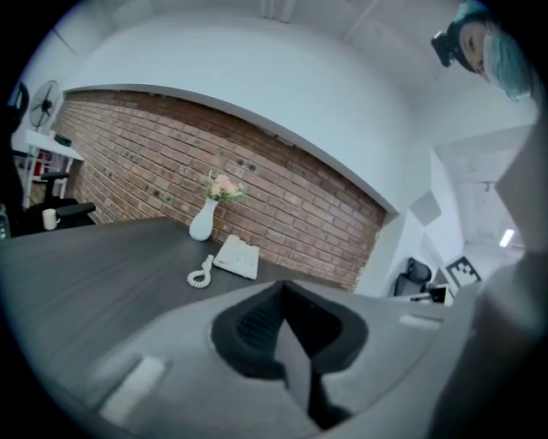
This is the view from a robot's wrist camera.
telephone visible: Yes.
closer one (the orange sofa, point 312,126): Orange sofa not visible.
